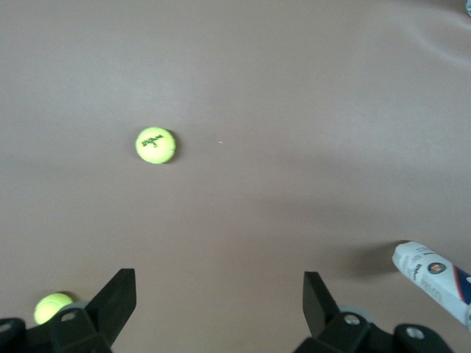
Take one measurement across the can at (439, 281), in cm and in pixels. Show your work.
Physical size ~ 6.9 cm
Edge pixels: (428, 295), (453, 265)
Size in the image = sqrt((453 - 428)**2 + (295 - 265)**2) = 39 px
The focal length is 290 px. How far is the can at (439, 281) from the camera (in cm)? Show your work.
Distance = focal length * physical size / size in the image = 290 * 6.9 / 39 = 51.3 cm
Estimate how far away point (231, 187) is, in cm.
59.7
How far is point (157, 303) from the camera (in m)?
0.641
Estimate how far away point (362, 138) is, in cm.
58.3
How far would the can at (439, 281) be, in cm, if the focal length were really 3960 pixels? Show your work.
Distance = focal length * physical size / size in the image = 3960 * 6.9 / 39 = 700.6 cm
